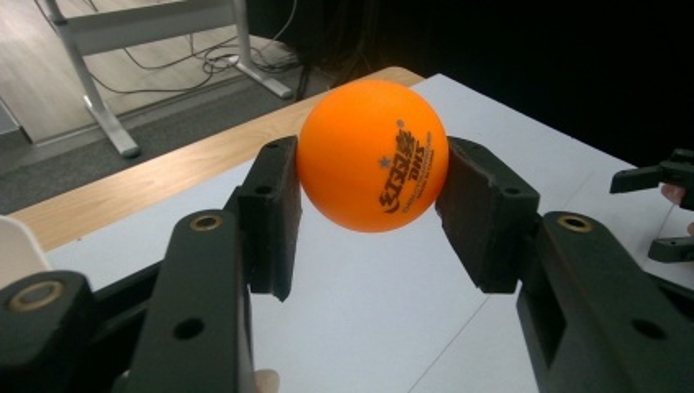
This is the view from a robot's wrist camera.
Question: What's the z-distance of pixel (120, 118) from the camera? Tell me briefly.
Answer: 1.60 m or so.

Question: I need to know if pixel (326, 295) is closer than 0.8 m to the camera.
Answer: yes

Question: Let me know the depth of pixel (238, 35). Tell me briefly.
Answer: About 1.88 m.

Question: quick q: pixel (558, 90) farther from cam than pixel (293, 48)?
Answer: no

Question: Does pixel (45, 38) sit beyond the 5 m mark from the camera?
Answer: no

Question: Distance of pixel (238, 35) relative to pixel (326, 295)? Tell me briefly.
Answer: Just about 1.92 m.

